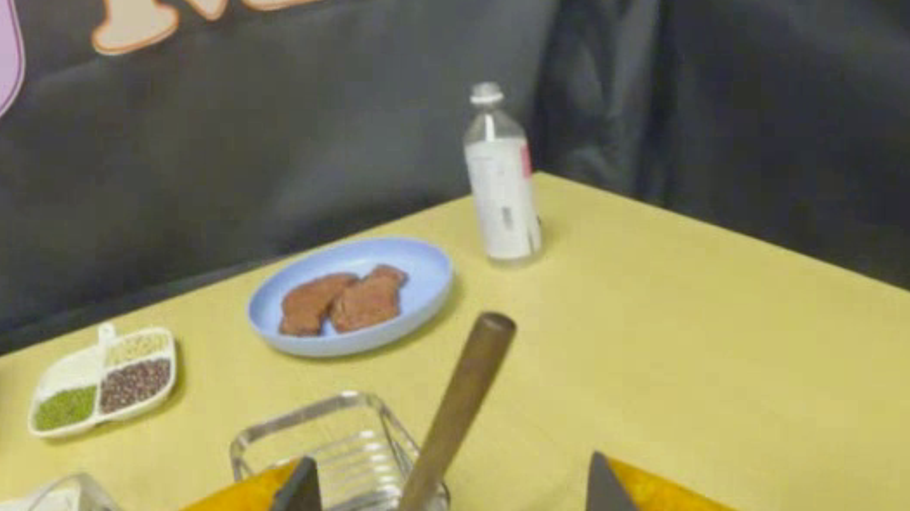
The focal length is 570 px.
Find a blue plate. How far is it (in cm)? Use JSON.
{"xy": [366, 253], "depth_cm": 64.6}
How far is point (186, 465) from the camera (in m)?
0.346
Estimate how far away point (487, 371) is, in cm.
16.4
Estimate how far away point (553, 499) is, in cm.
28.5
